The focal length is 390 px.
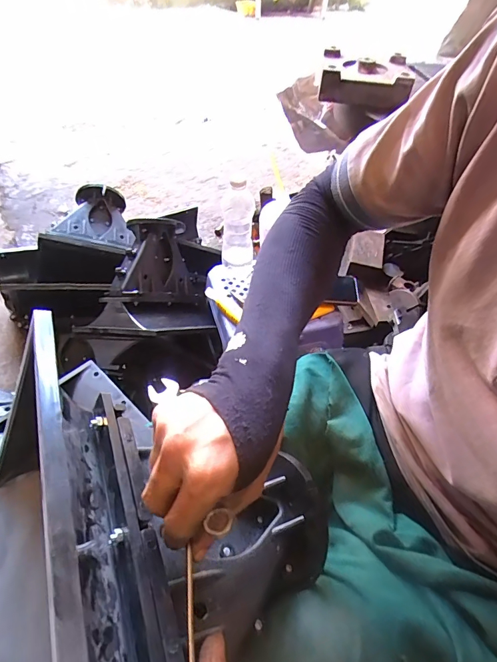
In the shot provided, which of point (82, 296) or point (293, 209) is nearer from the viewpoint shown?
point (293, 209)

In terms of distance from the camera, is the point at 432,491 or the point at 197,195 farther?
the point at 197,195

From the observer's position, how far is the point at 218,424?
23.4 centimetres

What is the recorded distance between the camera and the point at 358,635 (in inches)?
11.68

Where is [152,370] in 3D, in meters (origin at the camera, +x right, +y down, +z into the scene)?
(-0.186, 0.077, 0.764)

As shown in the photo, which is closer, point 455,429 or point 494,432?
point 494,432

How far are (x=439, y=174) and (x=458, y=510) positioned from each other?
0.29 metres

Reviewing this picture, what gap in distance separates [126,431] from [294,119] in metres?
1.05

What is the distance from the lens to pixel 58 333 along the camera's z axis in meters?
0.86

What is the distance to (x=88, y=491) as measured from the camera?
0.26m

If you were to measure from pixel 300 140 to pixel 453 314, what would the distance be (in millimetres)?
957

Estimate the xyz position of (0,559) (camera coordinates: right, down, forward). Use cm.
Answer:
(-19.4, 17.8, 30.6)

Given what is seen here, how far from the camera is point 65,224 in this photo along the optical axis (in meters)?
0.89

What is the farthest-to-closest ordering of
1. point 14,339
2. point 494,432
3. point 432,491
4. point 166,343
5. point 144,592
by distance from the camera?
point 14,339, point 166,343, point 432,491, point 494,432, point 144,592

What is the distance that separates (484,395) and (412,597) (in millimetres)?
178

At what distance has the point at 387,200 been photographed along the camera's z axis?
0.32m

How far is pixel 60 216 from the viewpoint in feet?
4.68

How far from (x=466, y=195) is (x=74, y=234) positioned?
82.9 cm

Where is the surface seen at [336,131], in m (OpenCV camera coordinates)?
(0.245, -0.553, 1.090)

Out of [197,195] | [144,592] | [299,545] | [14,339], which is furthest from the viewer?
[197,195]

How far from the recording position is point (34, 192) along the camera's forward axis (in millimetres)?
1543

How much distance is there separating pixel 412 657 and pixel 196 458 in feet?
0.80

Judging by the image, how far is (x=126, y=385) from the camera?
2.458ft
